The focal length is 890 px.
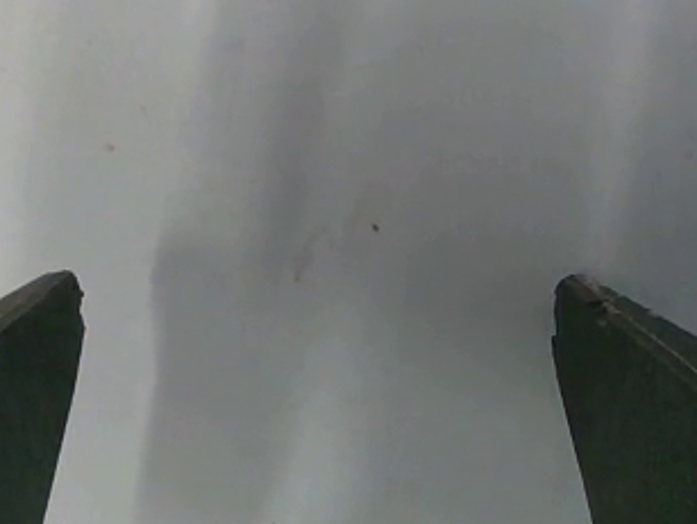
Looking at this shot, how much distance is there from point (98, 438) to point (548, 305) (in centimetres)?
9.3

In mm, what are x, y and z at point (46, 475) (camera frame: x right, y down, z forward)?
(-46, 32, 135)

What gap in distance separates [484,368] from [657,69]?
5.9 cm

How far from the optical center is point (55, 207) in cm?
18.2

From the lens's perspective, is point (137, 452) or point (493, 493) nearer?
point (493, 493)

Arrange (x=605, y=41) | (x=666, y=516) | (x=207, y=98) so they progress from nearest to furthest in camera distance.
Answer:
(x=666, y=516) → (x=605, y=41) → (x=207, y=98)

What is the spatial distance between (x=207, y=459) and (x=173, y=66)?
3.03 inches

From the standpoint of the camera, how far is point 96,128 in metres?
0.179

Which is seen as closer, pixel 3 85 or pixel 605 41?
pixel 605 41

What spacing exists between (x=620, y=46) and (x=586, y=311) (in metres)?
0.047

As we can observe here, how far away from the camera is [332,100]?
6.46 inches

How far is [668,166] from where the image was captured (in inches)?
5.81

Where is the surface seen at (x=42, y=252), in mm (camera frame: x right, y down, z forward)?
(-64, -2, 183)

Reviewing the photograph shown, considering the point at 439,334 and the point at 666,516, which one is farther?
the point at 439,334

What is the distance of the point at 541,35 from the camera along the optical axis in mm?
153

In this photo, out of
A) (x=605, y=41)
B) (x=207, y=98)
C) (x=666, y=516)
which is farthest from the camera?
(x=207, y=98)

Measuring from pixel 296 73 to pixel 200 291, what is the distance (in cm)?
4.6

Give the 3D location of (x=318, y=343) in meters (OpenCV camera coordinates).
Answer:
(-0.006, 0.015, 0.166)

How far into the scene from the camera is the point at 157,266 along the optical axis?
0.576ft

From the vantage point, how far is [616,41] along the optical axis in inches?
5.87

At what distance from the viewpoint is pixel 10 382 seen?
0.118m

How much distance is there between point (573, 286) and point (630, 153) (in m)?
0.025

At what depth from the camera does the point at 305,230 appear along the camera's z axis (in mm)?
166
